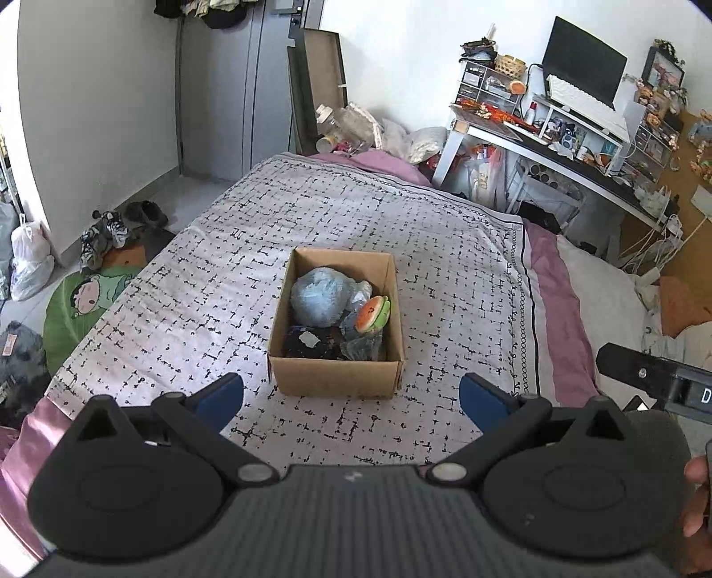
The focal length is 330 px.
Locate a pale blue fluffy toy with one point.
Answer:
(318, 295)

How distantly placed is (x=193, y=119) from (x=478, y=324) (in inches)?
67.13

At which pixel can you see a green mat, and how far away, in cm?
(80, 306), 93.0 cm

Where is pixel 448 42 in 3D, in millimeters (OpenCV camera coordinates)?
(361, -954, 938)

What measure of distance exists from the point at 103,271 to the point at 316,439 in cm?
121.7

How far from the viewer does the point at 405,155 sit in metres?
1.037

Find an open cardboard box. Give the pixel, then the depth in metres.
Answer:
[331,378], 0.372 metres

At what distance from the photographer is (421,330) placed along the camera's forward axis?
1.706 ft

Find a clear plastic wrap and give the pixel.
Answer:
(363, 349)

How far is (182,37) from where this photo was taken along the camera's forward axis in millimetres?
1113

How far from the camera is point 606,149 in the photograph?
0.945 m

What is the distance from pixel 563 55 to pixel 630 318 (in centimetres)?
96.2

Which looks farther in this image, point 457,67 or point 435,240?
point 457,67

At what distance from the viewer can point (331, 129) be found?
105.1 cm

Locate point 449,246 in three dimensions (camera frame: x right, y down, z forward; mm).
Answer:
(211, -109, 696)

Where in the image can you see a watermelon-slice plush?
(372, 313)

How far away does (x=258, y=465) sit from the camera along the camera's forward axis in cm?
6.1

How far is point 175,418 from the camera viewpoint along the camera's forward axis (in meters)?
0.076

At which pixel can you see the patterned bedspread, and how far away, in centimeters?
(400,213), 77.5 centimeters

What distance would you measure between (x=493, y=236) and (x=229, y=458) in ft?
2.728

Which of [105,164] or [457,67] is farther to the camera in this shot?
[105,164]

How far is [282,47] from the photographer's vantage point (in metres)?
1.109

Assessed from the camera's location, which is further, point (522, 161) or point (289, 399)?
point (522, 161)
